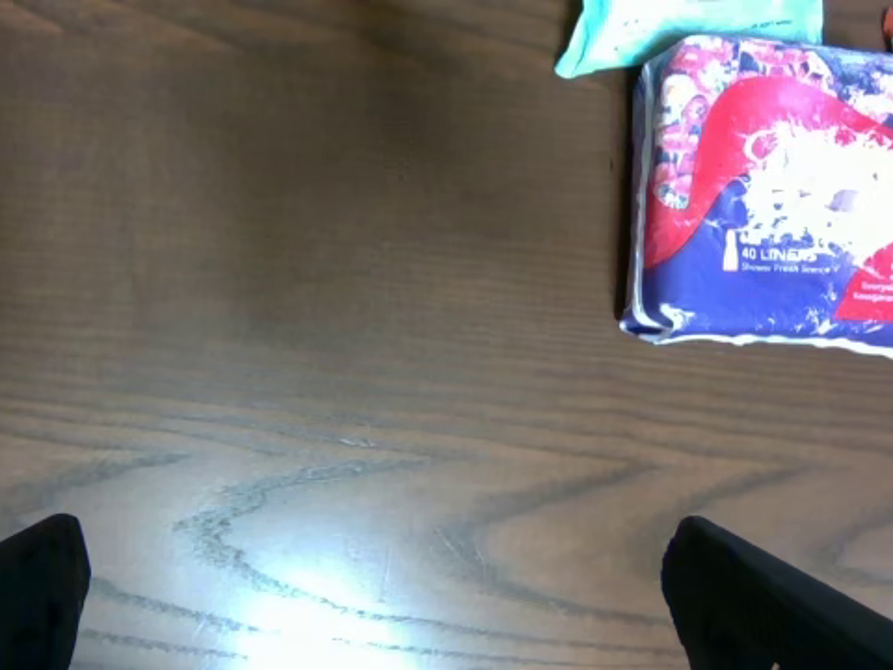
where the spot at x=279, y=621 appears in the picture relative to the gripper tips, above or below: below
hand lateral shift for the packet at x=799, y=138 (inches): right: 6.6
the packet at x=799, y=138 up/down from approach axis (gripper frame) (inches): up: 1.5
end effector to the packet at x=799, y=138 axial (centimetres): 17.7
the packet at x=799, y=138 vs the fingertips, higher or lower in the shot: higher
